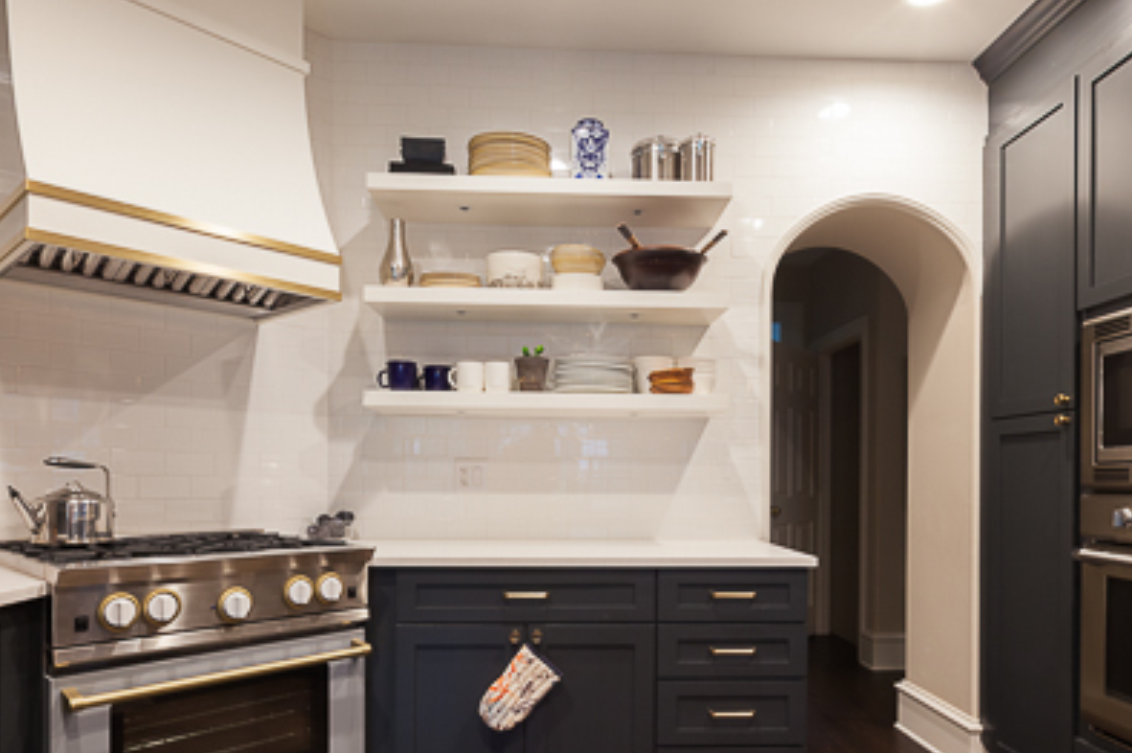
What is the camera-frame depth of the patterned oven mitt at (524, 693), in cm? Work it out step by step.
Opposite edges: (544, 659), (485, 725)
Physical size parallel to the image plane ≈ 26.1 cm
Apparent size = √((544 − 485)² + (725 − 659)²) = 89 px
Focal length ≈ 820 px
Distance = focal length × physical size / apparent size = 820 × 26.1 / 89 = 240.5 cm
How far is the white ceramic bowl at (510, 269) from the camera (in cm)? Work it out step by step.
Opposite edges: (486, 268), (543, 269)
Physical size parallel to the image plane ≈ 19.9 cm
Apparent size = √((543 − 486)² + (269 − 268)²) = 57 px
Distance = focal length × physical size / apparent size = 820 × 19.9 / 57 = 286.3 cm
